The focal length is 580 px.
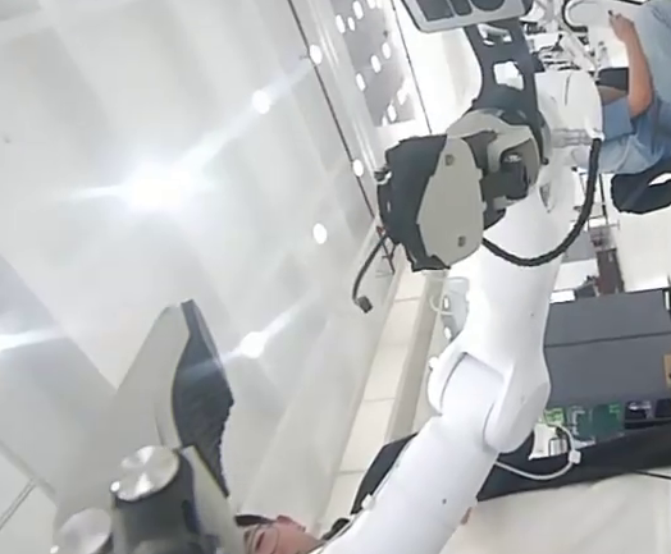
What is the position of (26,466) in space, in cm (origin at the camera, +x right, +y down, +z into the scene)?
(-173.3, 111.8, 399.4)

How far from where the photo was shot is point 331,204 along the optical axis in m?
6.475

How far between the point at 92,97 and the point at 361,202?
319.6 centimetres

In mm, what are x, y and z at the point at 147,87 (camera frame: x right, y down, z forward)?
(-1345, -1470, 4838)

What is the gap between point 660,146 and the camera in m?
2.047

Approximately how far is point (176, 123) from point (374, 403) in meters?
3.373

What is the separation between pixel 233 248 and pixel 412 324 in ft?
7.665

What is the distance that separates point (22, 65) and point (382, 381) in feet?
13.656

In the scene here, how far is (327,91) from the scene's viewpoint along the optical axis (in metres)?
6.782

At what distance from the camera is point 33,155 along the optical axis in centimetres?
412.9

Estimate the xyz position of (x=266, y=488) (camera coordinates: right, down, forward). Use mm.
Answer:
(-496, 1791, 5184)

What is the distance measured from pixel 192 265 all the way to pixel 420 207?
482.2cm

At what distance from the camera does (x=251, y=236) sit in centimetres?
547.8

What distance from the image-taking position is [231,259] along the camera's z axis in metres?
5.266

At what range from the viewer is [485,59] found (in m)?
0.329

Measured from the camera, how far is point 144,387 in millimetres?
108

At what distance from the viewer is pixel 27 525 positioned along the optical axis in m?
4.026

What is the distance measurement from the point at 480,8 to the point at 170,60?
5211mm
